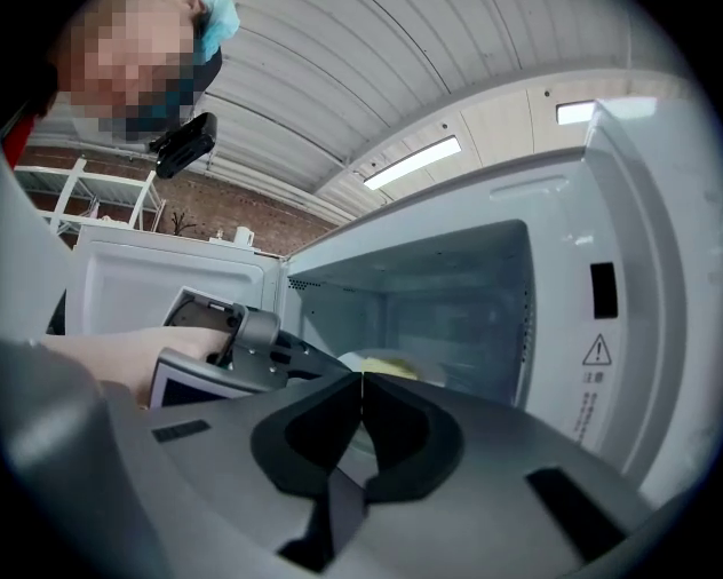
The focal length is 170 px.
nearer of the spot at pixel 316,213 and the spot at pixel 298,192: The spot at pixel 298,192
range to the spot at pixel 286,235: 7.6 feet
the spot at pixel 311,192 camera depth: 7.7 feet
